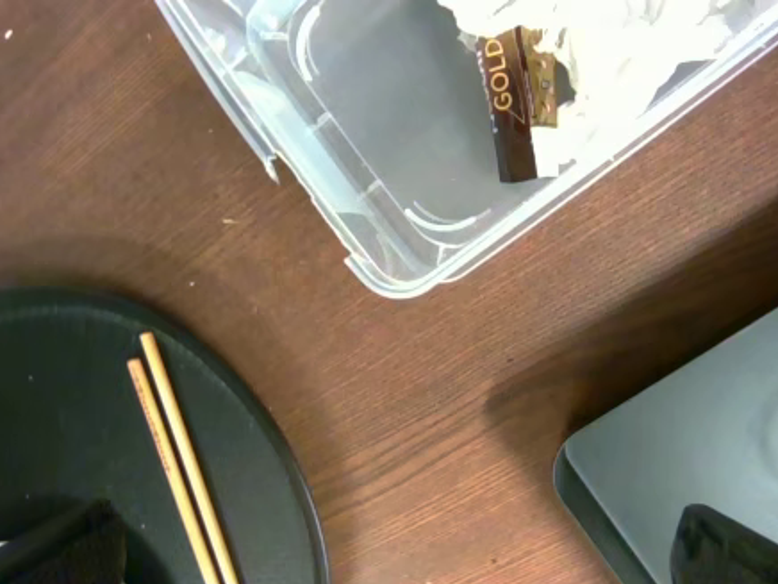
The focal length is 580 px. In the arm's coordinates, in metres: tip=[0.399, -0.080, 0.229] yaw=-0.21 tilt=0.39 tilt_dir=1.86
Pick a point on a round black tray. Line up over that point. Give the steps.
Round black tray: pixel (0, 434)
Spot straight below the gripper: (477, 348)
Gap right in the image ≈ -0.320 m
Gap up in the image ≈ -0.071 m
Image right, in the arm's axes = (cos(yaw), sin(yaw)) = (cos(-0.21), sin(-0.21)) = (0.978, -0.208)
Image up, in the arm's axes = (-sin(yaw), cos(yaw)) = (0.208, 0.978)
Move = gap right × image right + gap up × image up = -0.320 × (0.978, -0.208) + (-0.071) × (0.208, 0.978) = (-0.328, -0.003) m
New position = tip + move = (0.399, -0.080) + (-0.328, -0.003) = (0.071, -0.083) m
Distance to move = √((-0.328)² + (-0.003)²) = 0.328 m
Lined up before the move (within 0.02 m)? 0.328 ≥ 0.02, so no
